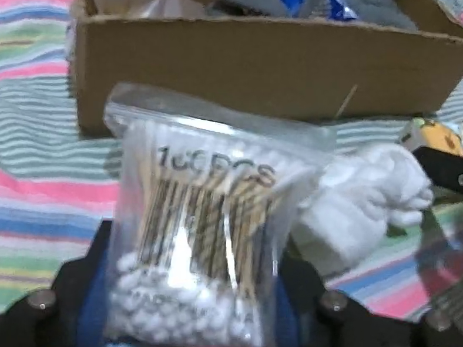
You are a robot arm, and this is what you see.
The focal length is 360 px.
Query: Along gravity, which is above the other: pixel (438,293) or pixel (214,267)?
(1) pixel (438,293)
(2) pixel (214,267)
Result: 2
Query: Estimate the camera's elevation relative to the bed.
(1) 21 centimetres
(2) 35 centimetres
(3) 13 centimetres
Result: 3
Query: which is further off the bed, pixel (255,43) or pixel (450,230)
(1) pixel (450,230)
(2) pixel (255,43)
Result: 2
